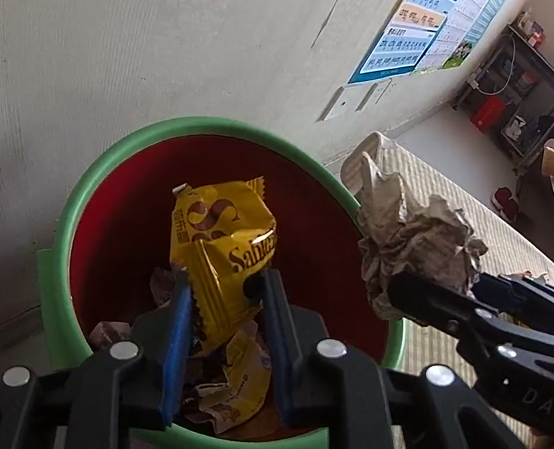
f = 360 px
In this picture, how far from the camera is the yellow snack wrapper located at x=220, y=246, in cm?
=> Looks like 11.7 cm.
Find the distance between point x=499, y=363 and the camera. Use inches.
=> 3.8 in, roughly.
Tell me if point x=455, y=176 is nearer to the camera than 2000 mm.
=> yes
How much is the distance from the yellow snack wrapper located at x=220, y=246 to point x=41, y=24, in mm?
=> Straight line: 201 mm.
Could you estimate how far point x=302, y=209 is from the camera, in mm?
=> It's 326 mm away.
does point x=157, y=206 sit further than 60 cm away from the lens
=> no
